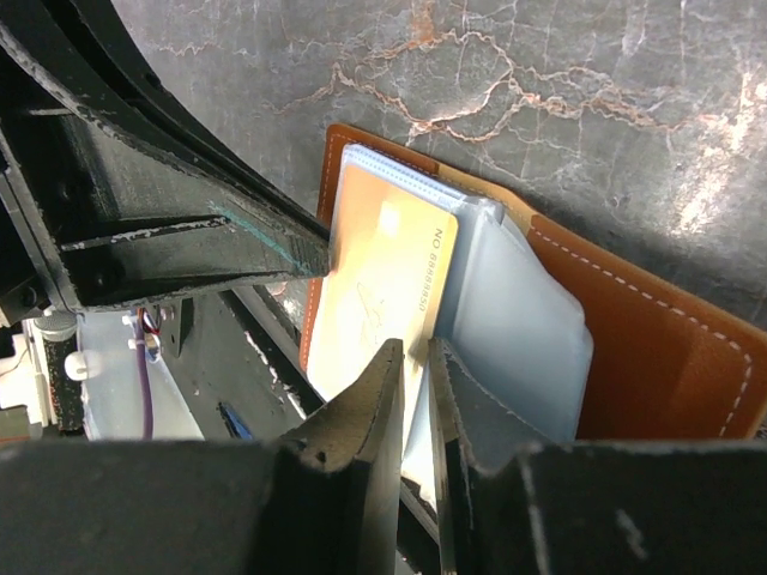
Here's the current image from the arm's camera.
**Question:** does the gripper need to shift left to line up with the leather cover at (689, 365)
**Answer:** No.

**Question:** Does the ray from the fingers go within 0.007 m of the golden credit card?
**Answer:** No.

